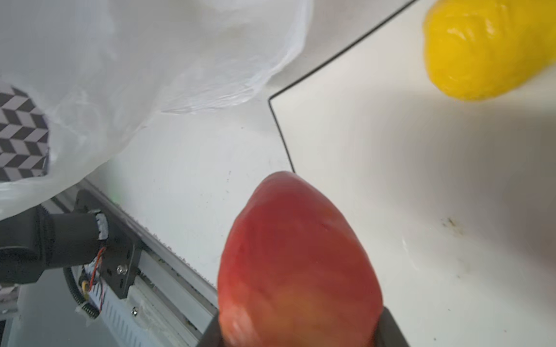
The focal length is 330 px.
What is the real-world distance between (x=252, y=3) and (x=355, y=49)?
0.113 metres

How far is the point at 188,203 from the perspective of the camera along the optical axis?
0.324 meters

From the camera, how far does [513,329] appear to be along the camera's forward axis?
6.49 inches

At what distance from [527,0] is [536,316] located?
12.9cm

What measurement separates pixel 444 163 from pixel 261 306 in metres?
0.144

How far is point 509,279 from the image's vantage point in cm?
16.4

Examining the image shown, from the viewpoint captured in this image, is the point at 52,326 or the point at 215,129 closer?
the point at 215,129

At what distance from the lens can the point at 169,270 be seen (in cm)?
34.5

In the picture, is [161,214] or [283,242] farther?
[161,214]

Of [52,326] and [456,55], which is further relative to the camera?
[52,326]

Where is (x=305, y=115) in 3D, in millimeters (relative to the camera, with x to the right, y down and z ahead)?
(21, -41, 237)

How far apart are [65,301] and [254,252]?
0.521 m

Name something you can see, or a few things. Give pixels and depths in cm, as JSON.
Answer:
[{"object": "apple", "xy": [294, 278], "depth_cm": 7.6}, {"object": "plate", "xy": [452, 164], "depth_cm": 17.7}]

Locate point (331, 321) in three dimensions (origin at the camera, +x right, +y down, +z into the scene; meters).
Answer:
(0.011, 0.029, 0.076)

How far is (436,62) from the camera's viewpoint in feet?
0.476

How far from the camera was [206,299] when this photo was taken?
307mm

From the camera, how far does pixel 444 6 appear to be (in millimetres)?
137

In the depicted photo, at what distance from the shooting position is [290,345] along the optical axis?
0.073m
